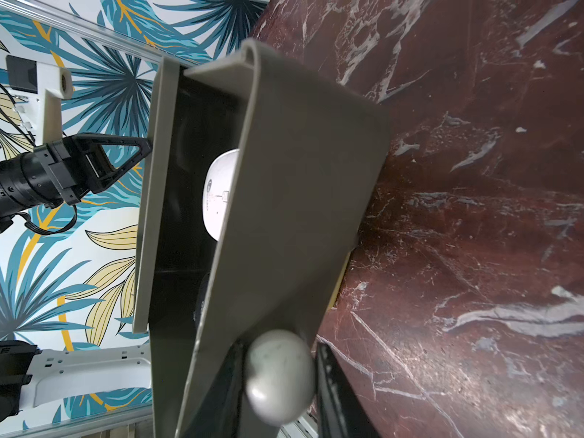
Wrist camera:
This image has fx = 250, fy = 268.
How far does the camera sit from the spot at pixel column 470, row 420 (inches)? Number only.
7.5

What is the distance between the camera and the spot at pixel column 464, row 128 (inches)? Number only.
8.2

Find the depth of the spot at pixel column 497, row 332. (Unit: inches) Number only.
7.2

What's the depth to the spot at pixel column 351, row 278 (inches)? Number only.
11.5

Estimate the camera's range to the spot at pixel column 441, row 352. (Unit: inches) Number only.
8.3

Say which is more distant from the camera: the spot at pixel column 85, row 358 or the spot at pixel column 79, row 329.
spot at pixel column 79, row 329

